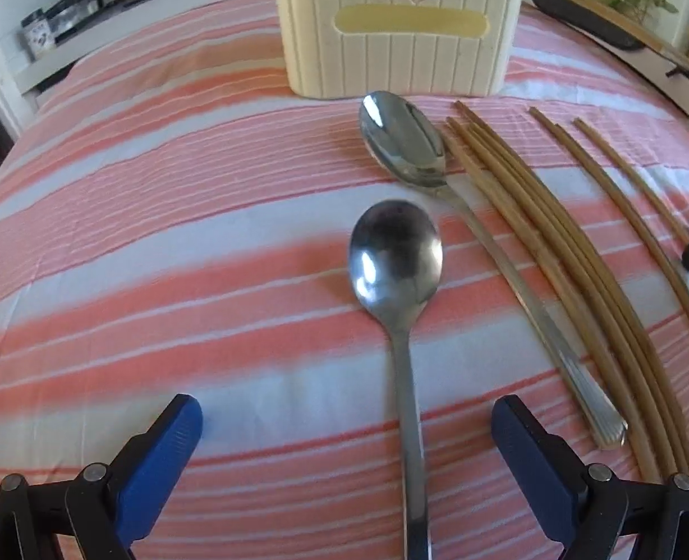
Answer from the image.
At what distance from the camera does the point at [412, 140] appear? Measure in centimeters. Roughly is fine. Write numbers in words.
Answer:
Sixteen centimetres
the depth at the point at [319, 30]? Measure in centimeters. Roughly is fine. Write numbers in words.
Answer:
Seventeen centimetres
nearer the camera? the point at [621, 148] or the point at [351, 186]
Answer:
The point at [351, 186]
Could you check if the point at [180, 477] is closer to the camera than 16 centimetres? Return a boolean.
Answer:
True
The point at [139, 238] closer than 7 centimetres to the lens? Return a boolean.
Answer:
False
How far away does the point at [109, 284] sit from the point where this was shot? Measure in centimeters. Roughly is fine. Write numbers in words.
Answer:
Fourteen centimetres
Could you tell me how far apart the point at [621, 148] and the point at [351, 186] really are? Measure in centimeters. Roughly is fine. Write numbers in words.
Answer:
Twenty-two centimetres
I'd like to know the distance between the point at [319, 30] and the point at [412, 140]. Measure in centimeters. Roughly is fine. Write numbers in words.
Answer:
Nine centimetres
